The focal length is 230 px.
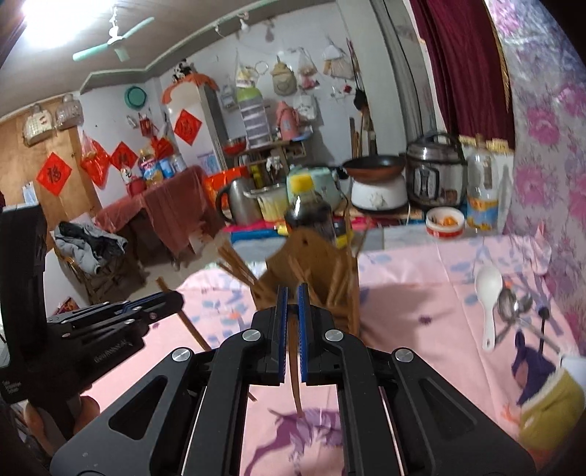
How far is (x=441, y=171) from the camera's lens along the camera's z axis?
0.640 metres

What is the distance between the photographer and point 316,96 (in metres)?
1.968

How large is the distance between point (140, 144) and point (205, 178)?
1.213 meters

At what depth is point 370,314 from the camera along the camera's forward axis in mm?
375

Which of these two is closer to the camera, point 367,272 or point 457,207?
point 367,272

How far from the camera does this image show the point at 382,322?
1.146 feet

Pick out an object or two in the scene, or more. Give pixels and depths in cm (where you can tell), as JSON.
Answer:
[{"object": "white spoon", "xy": [489, 297]}, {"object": "dark sauce bottle", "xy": [311, 205], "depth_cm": 32.5}]

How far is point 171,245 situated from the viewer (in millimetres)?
1648

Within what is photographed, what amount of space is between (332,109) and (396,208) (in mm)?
1702

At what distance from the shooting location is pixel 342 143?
2.167 meters

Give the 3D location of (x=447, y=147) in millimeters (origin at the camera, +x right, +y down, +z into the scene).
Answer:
(562, -315, 640)

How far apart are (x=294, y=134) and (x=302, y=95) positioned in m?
0.527

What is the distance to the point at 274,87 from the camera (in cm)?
197.2

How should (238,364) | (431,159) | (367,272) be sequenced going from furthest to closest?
(431,159)
(367,272)
(238,364)

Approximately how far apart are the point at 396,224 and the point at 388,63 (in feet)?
5.745

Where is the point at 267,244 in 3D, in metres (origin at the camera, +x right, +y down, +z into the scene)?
(-0.095, 0.037, 0.836)

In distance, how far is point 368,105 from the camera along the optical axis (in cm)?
176.2

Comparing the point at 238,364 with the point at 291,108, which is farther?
the point at 291,108
